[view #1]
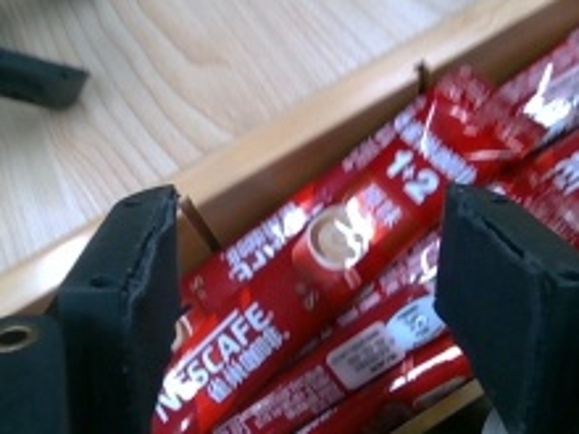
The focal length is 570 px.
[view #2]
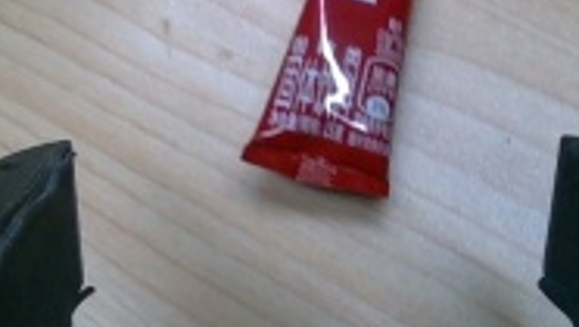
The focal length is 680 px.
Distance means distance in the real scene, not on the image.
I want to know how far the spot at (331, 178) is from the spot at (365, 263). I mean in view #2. 16 mm.
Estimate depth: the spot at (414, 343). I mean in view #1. 131 mm.
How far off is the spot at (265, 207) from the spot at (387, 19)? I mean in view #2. 44 mm.
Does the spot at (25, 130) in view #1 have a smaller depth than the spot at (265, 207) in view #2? No.
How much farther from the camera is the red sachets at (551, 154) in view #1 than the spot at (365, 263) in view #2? 31 mm.
